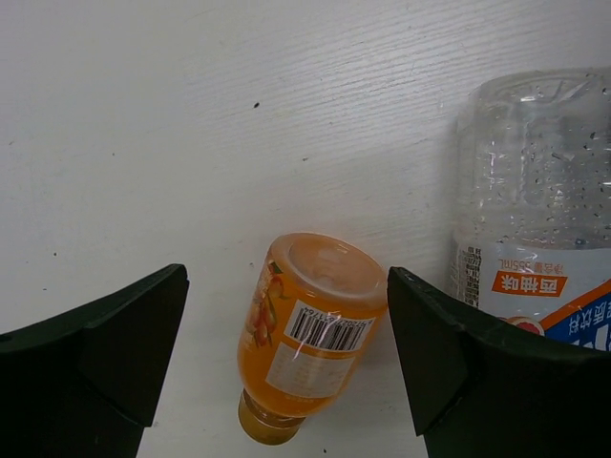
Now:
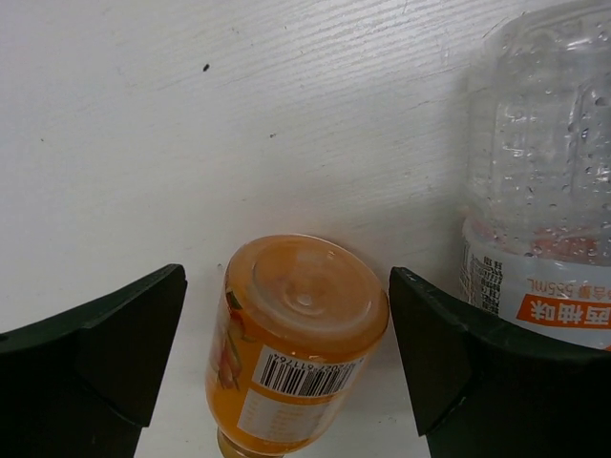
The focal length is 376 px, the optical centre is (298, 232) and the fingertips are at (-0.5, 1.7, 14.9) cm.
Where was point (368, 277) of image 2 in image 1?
[375, 267]
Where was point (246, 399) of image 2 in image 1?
[277, 352]
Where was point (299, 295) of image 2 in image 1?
[322, 276]
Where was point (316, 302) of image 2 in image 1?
[335, 281]
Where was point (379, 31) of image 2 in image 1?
[392, 86]
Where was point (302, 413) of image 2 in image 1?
[321, 367]
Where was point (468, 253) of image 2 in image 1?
[456, 251]
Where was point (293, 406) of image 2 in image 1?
[315, 359]
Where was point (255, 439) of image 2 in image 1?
[279, 393]
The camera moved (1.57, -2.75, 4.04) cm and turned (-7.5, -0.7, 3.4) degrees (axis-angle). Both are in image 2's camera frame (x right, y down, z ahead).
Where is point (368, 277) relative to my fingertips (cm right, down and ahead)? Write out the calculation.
Same point in image 1: (375, 267)
Lens distortion: small
With the camera's turn undone = (375, 267) rotated by (7.5, 0.7, -3.4) degrees = (380, 213)
Shift in y = 213 - 277 = -64 px
Pixels from centre = 213 - 232 = -19 px
Depth = (focal length * move down - pixels from centre * move ahead) / shift = (376 * (-2.75) - (-19) * 4.04) / (-64) = (-1034 - (-76.76)) / (-64) = -957.24 / (-64) = 15.0 cm
Right of the camera = (x - centre x) * depth / focal length = (368 - 298) * 15.0 / 376 = 2.8 cm
Down from the camera = (y - centre y) * depth / focal length = (277 - 232) * 15.0 / 376 = 1.8 cm
From the fingertips = (right, down, depth) - fingertips = (2.8, 1.8, 15.0) - (-0.5, 1.7, 14.9) = (3.3, 0.1, 0.1) cm
If I closed now, would that point be between the fingertips? maybe
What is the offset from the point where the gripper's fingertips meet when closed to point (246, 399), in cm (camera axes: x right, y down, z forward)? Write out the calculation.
Same point in image 1: (277, 352)
Lens distortion: small
With the camera's turn undone = (277, 352) rotated by (7.5, 0.7, -3.4) degrees = (288, 300)
Shift in y = 300 - 399 = -99 px
Pixels from centre = 300 - 232 = 68 px
Depth = (focal length * move down - pixels from centre * move ahead) / shift = (376 * (-2.75) - 68 * 4.04) / (-99) = (-1034 - 274.72) / (-99) = -1308.72 / (-99) = 13.2 cm
Right of the camera = (x - centre x) * depth / focal length = (246 - 298) * 13.2 / 376 = -1.8 cm
Down from the camera = (y - centre y) * depth / focal length = (399 - 232) * 13.2 / 376 = 5.9 cm
From the fingertips = (right, down, depth) - fingertips = (-1.8, 5.9, 13.2) - (-0.5, 1.7, 14.9) = (-1.3, 4.2, -1.7) cm
If I closed now, would that point be between the fingertips? maybe
